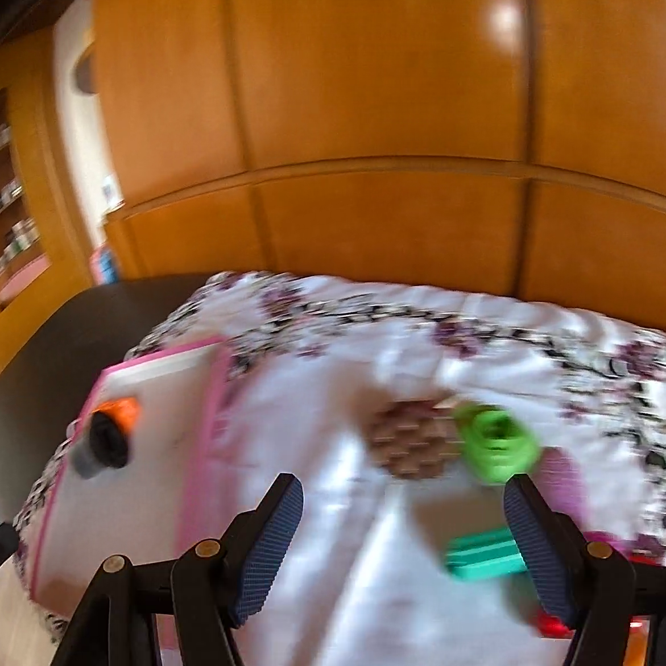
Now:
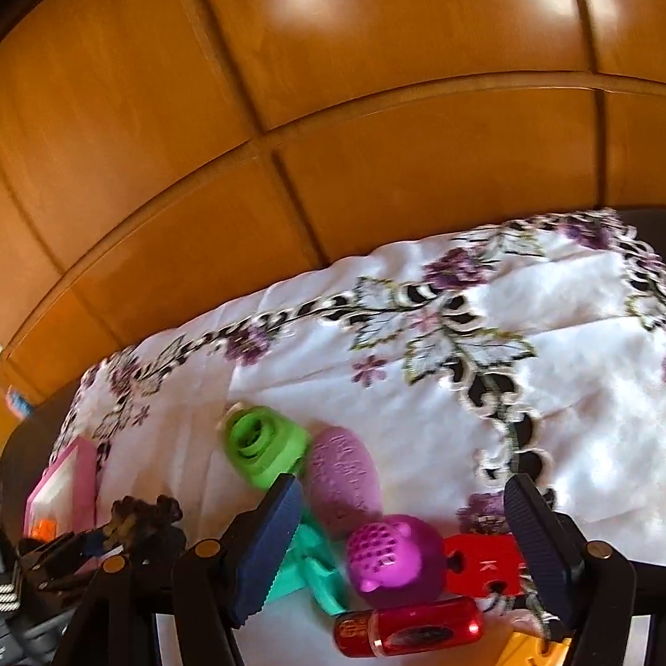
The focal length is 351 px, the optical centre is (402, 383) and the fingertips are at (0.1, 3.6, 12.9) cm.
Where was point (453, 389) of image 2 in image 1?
[632, 453]
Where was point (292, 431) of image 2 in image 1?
[531, 439]
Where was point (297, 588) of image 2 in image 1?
[504, 573]
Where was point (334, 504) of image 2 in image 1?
[563, 511]
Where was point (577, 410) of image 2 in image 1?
out of view
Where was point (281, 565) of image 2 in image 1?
[521, 548]
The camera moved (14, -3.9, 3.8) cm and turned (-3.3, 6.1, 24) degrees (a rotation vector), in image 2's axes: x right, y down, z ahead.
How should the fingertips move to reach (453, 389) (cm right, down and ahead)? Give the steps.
Match in image 1: (632, 453)
Lens distortion: too large to triangulate
Depth: about 23.1 cm
Right of the camera = (x - centre x) * depth / focal length = (453 - 402) * 23.1 / 351 = 3.4 cm
Down from the camera = (y - centre y) * depth / focal length = (389 - 383) * 23.1 / 351 = 0.4 cm
From the fingertips = (right, down, depth) - fingertips = (3.4, 0.4, 23.1) - (0.1, 3.6, 12.9) = (3.3, -3.2, 10.2) cm
Between the fingers? no
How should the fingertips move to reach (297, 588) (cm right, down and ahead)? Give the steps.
Match in image 1: (504, 573)
Lens distortion: too large to triangulate
Depth: about 15.7 cm
Right of the camera: about -5.6 cm
Down from the camera: about 10.9 cm
From the fingertips = (right, down, depth) - fingertips = (-5.6, 10.9, 15.7) - (0.1, 3.6, 12.9) = (-5.7, 7.3, 2.8) cm
Between the fingers? no
